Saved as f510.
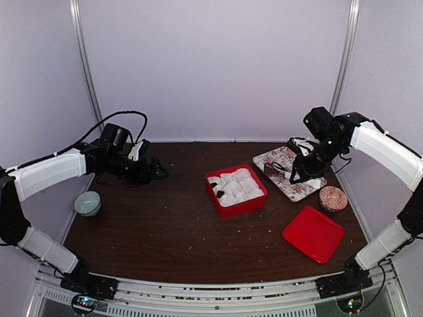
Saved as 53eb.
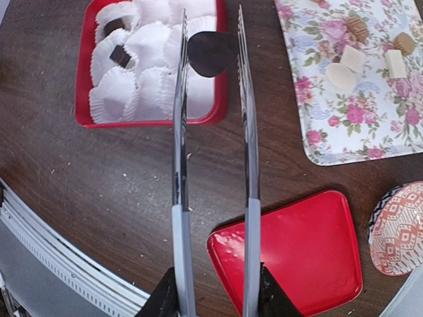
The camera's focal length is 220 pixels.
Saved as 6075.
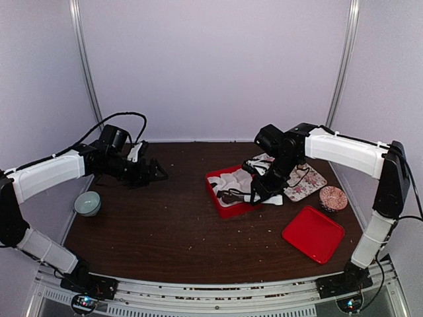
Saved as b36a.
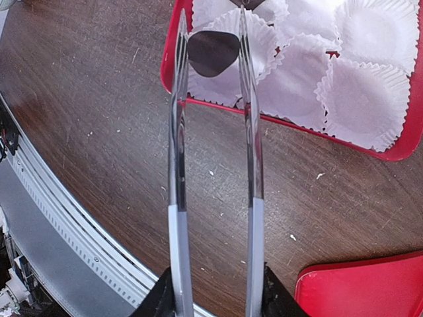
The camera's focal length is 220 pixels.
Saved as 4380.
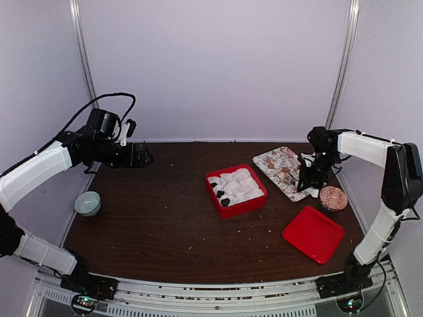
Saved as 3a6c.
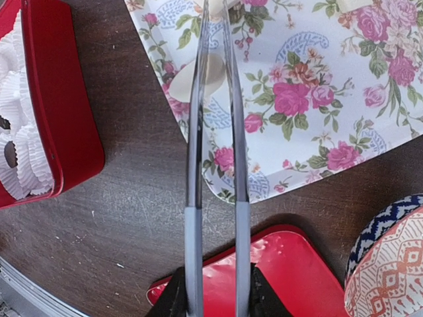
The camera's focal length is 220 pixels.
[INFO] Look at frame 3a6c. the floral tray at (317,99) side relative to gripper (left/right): right
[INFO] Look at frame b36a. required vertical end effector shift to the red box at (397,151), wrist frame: 4.2cm up
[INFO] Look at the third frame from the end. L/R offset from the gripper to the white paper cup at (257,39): 3.1cm right
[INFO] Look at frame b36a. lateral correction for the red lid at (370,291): right
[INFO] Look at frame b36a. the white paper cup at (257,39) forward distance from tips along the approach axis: 11.4cm
